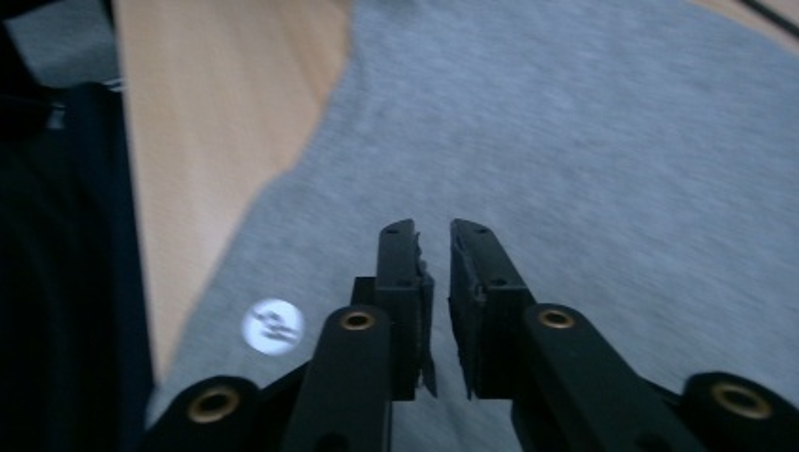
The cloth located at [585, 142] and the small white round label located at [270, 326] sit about 14.2 cm from each other.
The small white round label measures 2.1 cm across.
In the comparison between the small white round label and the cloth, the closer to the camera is the small white round label.
